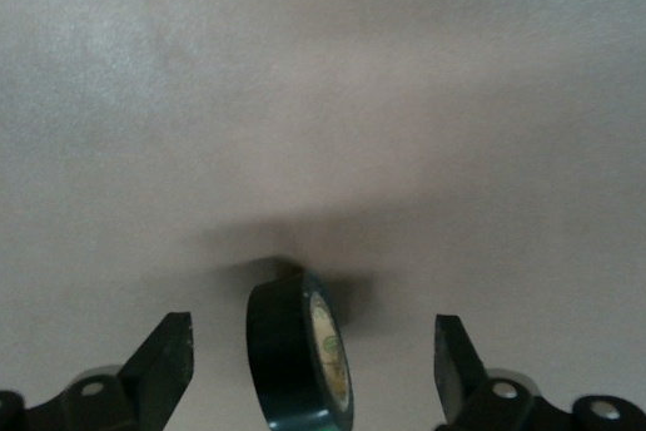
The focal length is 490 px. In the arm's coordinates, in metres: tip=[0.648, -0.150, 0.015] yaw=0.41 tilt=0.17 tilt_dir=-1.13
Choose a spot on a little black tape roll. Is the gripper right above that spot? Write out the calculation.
Little black tape roll: pixel (294, 371)
Going straight down, the gripper lands at: (312, 351)
Offset right in the picture ≈ -0.003 m
Offset up in the picture ≈ 0.016 m (as if seen from straight overhead; perspective puts the point's pixel below the landing spot)
Picture right, in the arm's axes = (cos(yaw), sin(yaw)) = (cos(0.41), sin(0.41)) = (0.917, 0.399)
Picture up, in the arm's axes = (-sin(yaw), cos(yaw)) = (-0.399, 0.917)
Move = offset right × picture right + offset up × picture up = -0.003 × (0.917, 0.399) + 0.016 × (-0.399, 0.917) = (-0.009, 0.013) m
New position = tip + move = (0.648, -0.150) + (-0.009, 0.013) = (0.639, -0.137) m
Length of the move = √((-0.009)² + 0.013²) = 0.016 m
Lined up (within 0.02 m)? 0.016 < 0.02, so yes
